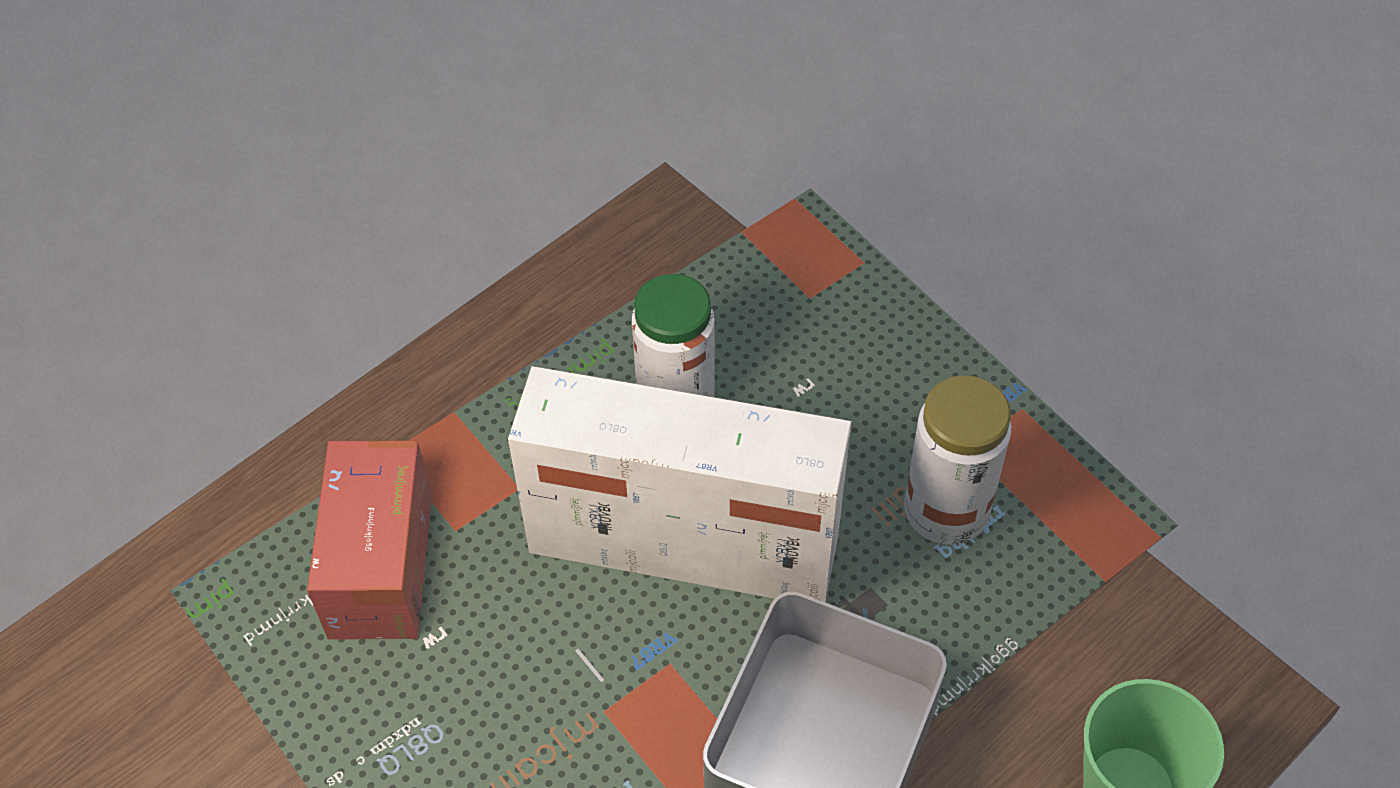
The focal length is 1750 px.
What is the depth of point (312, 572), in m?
1.21
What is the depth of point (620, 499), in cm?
120.4
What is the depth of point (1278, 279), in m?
2.45
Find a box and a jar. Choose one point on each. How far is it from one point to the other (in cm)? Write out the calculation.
Box: pixel (371, 540), depth ≈ 121.9 cm
Jar: pixel (957, 459), depth ≈ 120.1 cm
Gap across the image ≈ 41.0 cm
Depth gap = 121.9 - 120.1 = 1.8 cm
Total distance = sqrt(gap across the image^2 + depth gap^2) = sqrt(41.0^2 + 1.8^2) = 41.0 cm
